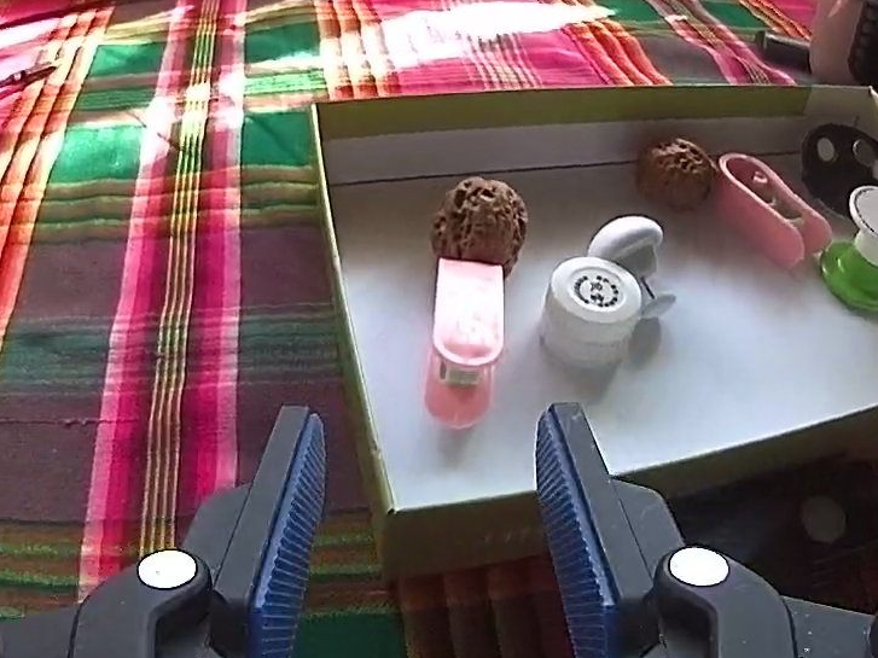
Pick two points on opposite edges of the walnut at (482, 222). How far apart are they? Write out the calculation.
Actual size ≈ 2.6 cm
Edges: (437, 211), (524, 233)
Size in pixels = sqrt((524 - 437)^2 + (233 - 211)^2) = 90 px
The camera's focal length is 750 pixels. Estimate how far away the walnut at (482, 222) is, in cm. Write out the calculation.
Depth = focal length * actual size / size in pixels = 750 * 2.6 / 90 = 21.7 cm
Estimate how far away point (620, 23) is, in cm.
38.4
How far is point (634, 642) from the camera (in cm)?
7.1
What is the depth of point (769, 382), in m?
0.205
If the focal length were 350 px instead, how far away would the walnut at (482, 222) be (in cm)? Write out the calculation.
Depth = focal length * actual size / size in pixels = 350 * 2.6 / 90 = 10.1 cm
